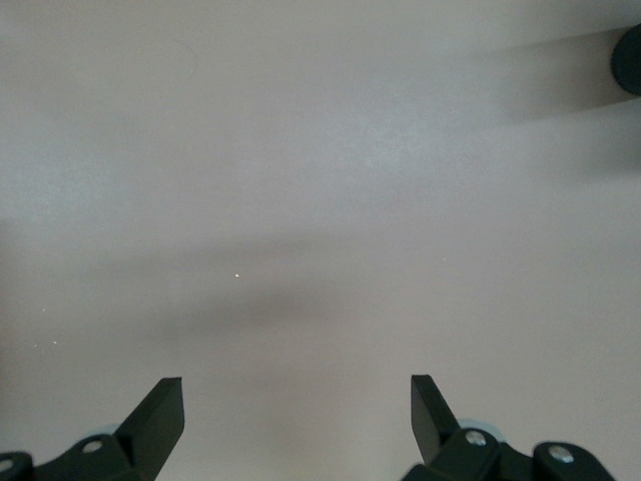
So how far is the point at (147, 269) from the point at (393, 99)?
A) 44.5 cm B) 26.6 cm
A
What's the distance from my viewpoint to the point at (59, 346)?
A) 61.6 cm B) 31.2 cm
A
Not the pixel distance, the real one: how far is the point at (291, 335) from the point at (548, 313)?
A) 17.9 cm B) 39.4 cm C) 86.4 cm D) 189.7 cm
B
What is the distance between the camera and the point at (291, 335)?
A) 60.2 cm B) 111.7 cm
A
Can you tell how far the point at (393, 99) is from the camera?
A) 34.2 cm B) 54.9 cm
B
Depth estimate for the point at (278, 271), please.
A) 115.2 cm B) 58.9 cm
B
